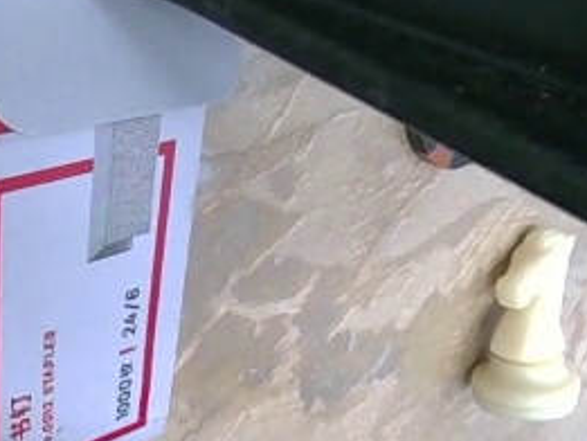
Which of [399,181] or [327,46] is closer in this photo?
[327,46]

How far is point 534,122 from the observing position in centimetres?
7.4

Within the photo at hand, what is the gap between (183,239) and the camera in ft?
0.428

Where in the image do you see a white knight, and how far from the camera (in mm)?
(529,334), 238 mm

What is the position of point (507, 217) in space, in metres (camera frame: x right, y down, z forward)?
(0.046, 0.000, 0.232)

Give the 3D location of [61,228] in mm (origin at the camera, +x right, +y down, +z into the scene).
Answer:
(-27, 1, 113)

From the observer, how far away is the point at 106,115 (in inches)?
4.32

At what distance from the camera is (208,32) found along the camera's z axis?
11.7 cm

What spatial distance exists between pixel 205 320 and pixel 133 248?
0.041 m

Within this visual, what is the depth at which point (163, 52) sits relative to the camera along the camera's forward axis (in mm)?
113

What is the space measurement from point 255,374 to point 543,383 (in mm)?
87

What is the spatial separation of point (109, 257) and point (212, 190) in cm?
3.3

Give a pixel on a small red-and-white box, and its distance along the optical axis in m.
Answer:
(46,277), 0.114 m

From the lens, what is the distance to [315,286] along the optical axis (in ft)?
0.602

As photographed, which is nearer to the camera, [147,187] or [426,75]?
[426,75]

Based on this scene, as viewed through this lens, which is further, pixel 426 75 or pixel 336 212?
pixel 336 212

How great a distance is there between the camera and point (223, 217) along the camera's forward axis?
6.11 inches

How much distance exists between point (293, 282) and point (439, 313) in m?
0.059

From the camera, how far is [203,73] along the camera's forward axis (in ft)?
0.390

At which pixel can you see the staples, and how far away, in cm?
(127,181), 11.8 cm
